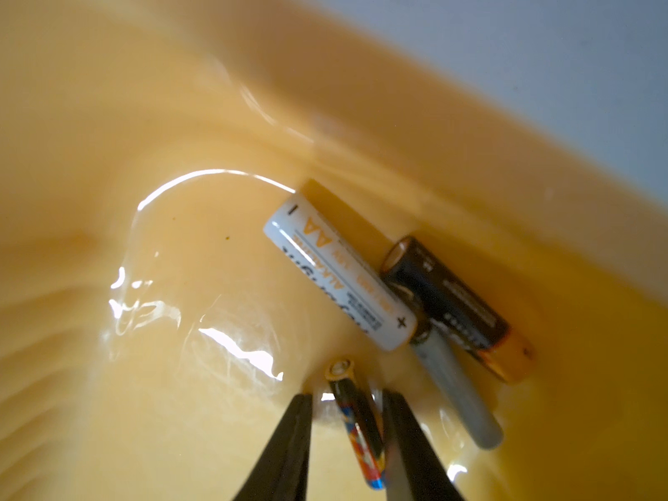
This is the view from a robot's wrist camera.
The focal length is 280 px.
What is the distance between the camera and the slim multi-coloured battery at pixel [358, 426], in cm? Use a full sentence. From the viewpoint of this photo, the slim multi-coloured battery at pixel [358, 426] is 8.0 centimeters away.
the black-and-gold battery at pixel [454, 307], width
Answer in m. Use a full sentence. The black-and-gold battery at pixel [454, 307] has a width of 0.014 meters.
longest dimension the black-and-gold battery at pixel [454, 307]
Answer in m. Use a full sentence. Measured along its longest side, the black-and-gold battery at pixel [454, 307] is about 0.051 meters.
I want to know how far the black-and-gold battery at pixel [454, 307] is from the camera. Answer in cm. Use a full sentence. The black-and-gold battery at pixel [454, 307] is at a depth of 7.4 centimeters.
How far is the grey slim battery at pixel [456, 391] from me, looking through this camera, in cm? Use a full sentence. From the viewpoint of this photo, the grey slim battery at pixel [456, 391] is 8.3 centimeters away.
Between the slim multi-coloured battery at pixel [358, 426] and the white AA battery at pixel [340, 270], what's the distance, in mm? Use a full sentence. The distance separating the slim multi-coloured battery at pixel [358, 426] and the white AA battery at pixel [340, 270] is roughly 43 millimeters.
